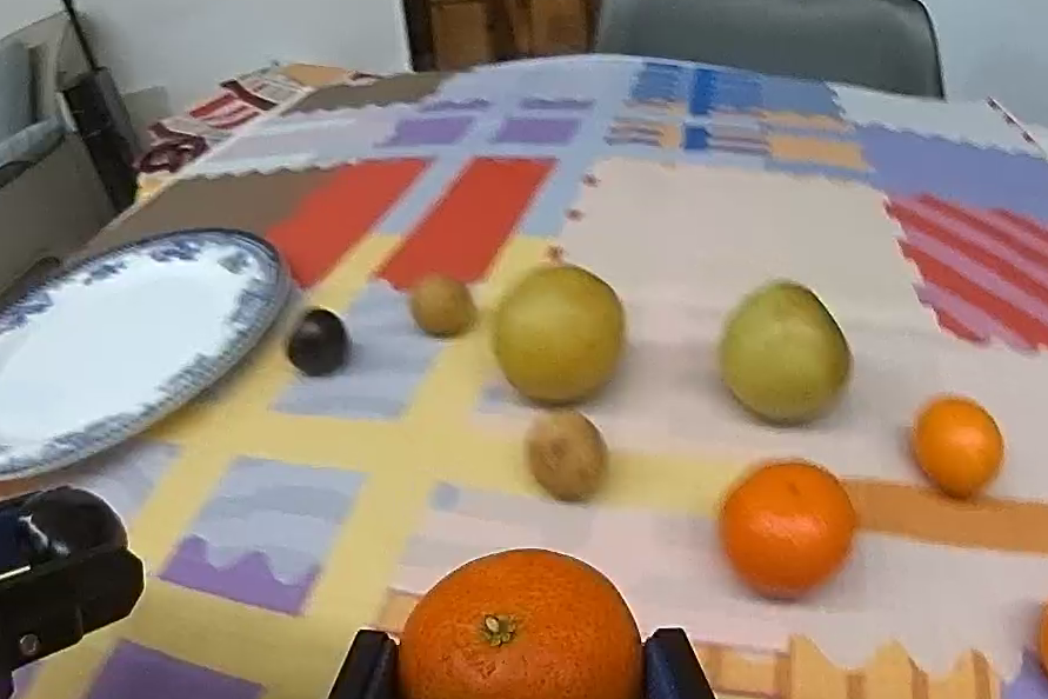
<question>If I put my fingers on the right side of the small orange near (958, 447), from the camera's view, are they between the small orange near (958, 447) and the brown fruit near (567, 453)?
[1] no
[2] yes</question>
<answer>[1] no</answer>
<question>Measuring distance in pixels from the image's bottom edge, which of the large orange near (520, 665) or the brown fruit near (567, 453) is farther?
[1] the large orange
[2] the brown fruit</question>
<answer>[2] the brown fruit</answer>
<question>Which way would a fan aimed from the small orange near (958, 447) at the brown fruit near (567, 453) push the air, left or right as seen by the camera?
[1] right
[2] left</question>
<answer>[2] left</answer>
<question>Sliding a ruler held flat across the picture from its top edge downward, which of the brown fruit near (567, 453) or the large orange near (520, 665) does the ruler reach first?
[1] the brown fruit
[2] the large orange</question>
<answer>[1] the brown fruit</answer>
